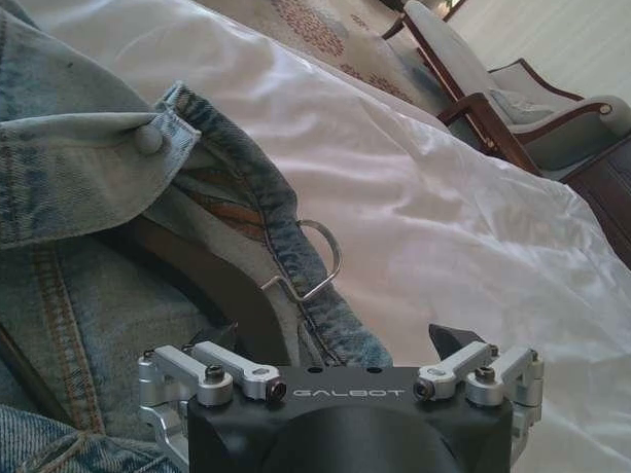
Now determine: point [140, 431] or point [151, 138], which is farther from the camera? Point [151, 138]
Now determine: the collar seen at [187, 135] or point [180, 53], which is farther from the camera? Point [180, 53]
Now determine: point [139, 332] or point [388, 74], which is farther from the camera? Point [388, 74]
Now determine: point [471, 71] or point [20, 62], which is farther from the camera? Point [471, 71]
